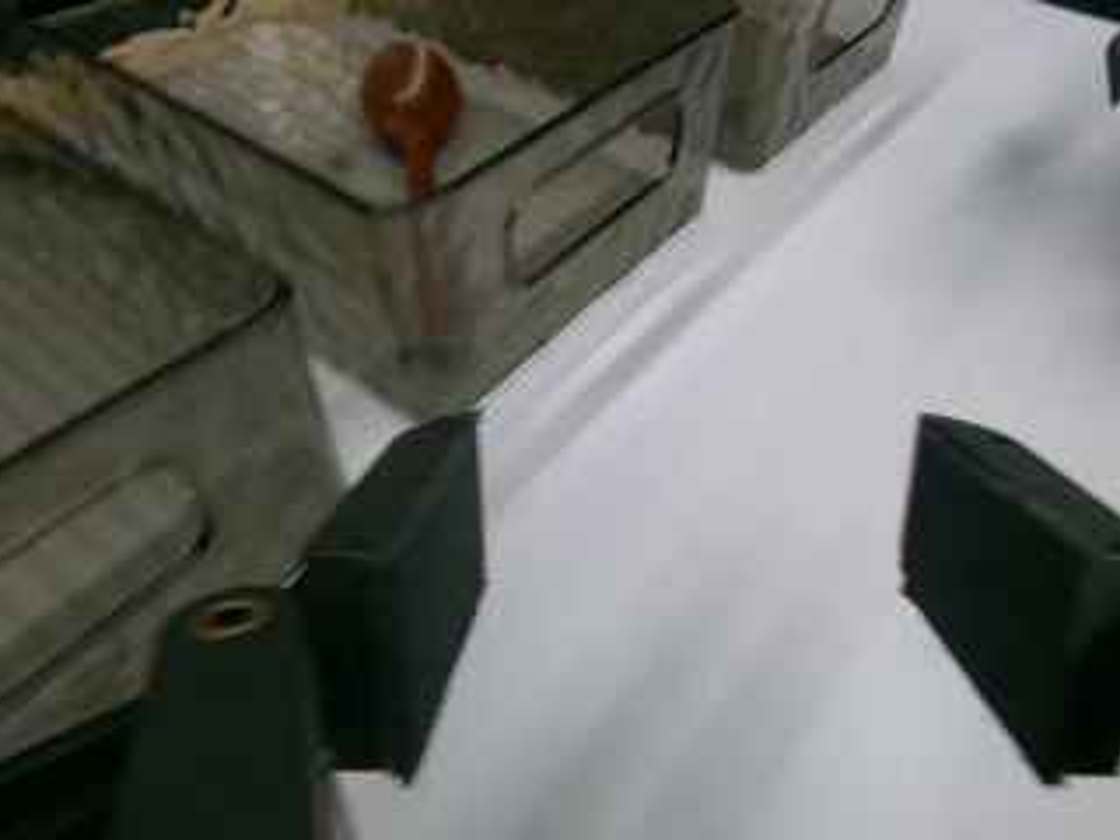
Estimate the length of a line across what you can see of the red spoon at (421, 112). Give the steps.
Real span ≈ 3.8 cm
Edges: (381, 135), (460, 91)
Span in the image = √((460 − 381)² + (135 − 91)²) = 90 px
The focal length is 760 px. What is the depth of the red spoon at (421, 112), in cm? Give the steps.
Distance from the camera = focal length × real span ÷ span in the image = 760 × 3.8 ÷ 90 = 32.1 cm
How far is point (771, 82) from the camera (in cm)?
29.2
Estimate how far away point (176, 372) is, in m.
0.133
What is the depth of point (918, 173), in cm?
33.1
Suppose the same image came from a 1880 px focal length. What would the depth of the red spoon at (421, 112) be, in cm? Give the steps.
Distance from the camera = focal length × real span ÷ span in the image = 1880 × 3.8 ÷ 90 = 79.4 cm
